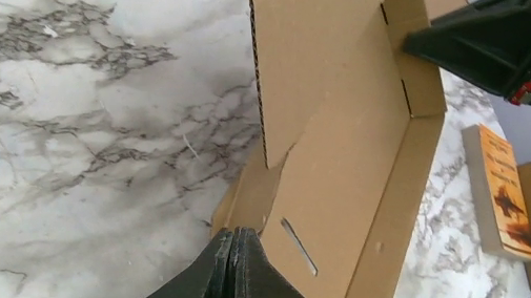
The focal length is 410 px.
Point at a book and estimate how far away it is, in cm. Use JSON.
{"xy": [502, 217], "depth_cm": 52.5}
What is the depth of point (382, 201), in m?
0.306
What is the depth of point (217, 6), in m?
0.367
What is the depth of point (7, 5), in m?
0.260
